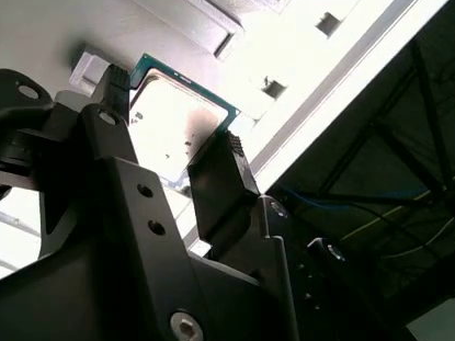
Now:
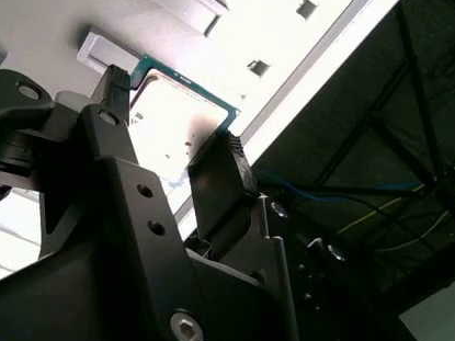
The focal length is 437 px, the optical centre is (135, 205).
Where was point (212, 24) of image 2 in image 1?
[223, 44]
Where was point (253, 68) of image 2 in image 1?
[267, 89]
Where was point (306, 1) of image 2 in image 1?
[328, 15]
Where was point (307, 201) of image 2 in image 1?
[310, 207]
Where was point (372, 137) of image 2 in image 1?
[377, 143]
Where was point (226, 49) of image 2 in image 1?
[238, 70]
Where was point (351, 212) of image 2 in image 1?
[355, 218]
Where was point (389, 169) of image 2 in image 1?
[395, 175]
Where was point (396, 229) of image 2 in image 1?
[401, 236]
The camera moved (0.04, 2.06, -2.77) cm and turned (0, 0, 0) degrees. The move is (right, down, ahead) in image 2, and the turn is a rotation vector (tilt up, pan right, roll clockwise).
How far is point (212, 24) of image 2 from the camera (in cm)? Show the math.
Match in image 1: (223, 44)
Lens distortion: small
With the camera's turn undone = (223, 44) rotated by (0, 0, 0) degrees = (223, 44)
Disparity in y = 44 − 24 = 20 px
Pixels from centre = 44 − 205 = -161 px
Depth = (focal length × move down − pixels from centre × move ahead) ÷ disparity = (437 × 2.06 − (-161) × (-2.77)) ÷ 20 = (900.22 − 445.97) ÷ 20 = 454.25 ÷ 20 = 22.7 cm
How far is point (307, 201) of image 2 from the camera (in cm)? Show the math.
Match in image 1: (310, 207)
Lens distortion: small
With the camera's turn undone = (310, 207) rotated by (0, 0, 0) degrees = (310, 207)
Disparity in y = 207 − 201 = 6 px, too small to triangulate
Depth ≈ 133.4 cm
